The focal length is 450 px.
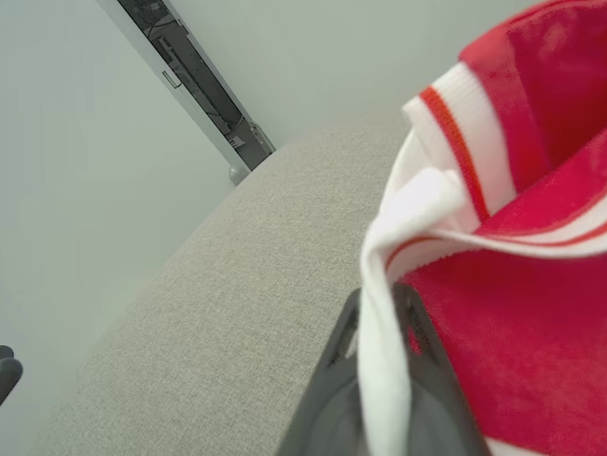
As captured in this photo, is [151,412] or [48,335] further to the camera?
[48,335]

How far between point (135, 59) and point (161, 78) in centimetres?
5.1

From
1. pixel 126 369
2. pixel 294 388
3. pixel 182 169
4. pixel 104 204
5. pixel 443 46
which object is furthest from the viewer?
pixel 182 169

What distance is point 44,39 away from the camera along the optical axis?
786 mm

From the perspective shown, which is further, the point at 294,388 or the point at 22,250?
the point at 22,250

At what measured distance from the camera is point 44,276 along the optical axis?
0.798 metres

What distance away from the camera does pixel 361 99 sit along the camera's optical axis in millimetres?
902

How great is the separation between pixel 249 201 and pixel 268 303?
202mm

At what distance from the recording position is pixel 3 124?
75.5 cm

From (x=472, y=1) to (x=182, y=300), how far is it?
1.839ft

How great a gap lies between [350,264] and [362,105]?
649mm

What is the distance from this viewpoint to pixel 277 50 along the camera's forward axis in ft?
3.159

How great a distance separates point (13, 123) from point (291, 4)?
50.1 cm

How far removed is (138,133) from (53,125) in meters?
0.137

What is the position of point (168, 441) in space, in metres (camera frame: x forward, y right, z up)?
(0.301, -0.090, -0.143)

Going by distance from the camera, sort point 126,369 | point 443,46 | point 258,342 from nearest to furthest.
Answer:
point 258,342 < point 126,369 < point 443,46

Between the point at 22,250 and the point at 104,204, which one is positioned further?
the point at 104,204

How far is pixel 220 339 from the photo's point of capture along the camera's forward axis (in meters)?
0.347

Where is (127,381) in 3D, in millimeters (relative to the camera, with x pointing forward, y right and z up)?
(379, -144, -126)

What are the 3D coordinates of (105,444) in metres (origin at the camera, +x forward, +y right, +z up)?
(0.339, -0.147, -0.161)

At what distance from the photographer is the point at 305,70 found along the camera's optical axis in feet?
3.123

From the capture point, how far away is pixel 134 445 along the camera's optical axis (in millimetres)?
319

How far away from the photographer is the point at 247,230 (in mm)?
466
